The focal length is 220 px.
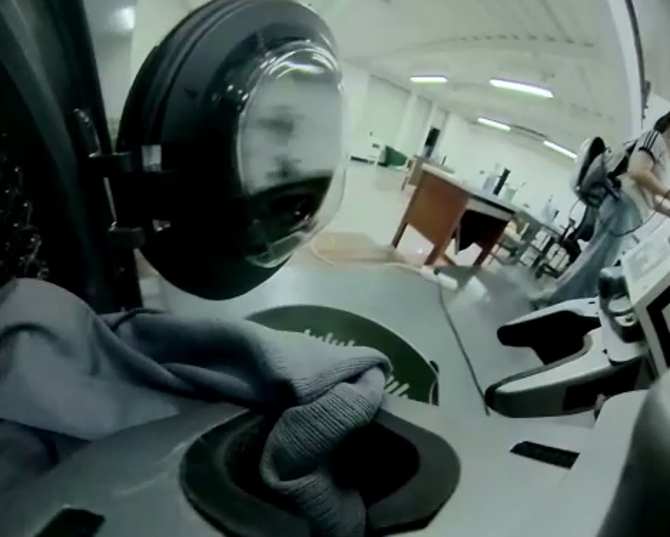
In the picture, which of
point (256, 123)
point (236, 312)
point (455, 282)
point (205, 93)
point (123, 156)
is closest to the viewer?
point (123, 156)

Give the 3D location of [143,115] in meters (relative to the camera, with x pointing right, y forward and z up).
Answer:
(-0.140, 0.109, 0.121)

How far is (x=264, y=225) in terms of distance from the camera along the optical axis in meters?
0.24

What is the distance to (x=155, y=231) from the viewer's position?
0.560ft

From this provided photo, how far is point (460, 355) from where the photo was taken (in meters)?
0.68

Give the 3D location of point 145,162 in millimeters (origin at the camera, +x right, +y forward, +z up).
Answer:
(-153, 130, 91)

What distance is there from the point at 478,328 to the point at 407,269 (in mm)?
428

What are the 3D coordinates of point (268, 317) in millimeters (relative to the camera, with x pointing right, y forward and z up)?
(-96, 299, -71)

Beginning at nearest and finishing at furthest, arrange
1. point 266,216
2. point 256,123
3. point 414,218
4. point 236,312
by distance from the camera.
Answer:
1. point 256,123
2. point 266,216
3. point 236,312
4. point 414,218

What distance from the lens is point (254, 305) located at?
658 millimetres

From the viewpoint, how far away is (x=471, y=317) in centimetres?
88.4

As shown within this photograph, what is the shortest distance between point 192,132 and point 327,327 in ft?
1.04

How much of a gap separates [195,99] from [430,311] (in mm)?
916

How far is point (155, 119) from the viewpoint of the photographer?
0.11 meters

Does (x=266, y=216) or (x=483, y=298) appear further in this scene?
(x=483, y=298)

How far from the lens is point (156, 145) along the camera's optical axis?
0.13m

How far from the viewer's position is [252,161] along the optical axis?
7.61 inches

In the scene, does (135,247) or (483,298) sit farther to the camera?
(483,298)

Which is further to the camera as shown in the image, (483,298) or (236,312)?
(483,298)

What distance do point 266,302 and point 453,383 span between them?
2.101ft

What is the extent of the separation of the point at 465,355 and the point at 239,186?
2.752 ft

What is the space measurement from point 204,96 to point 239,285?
0.879ft

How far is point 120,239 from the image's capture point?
13.7 cm
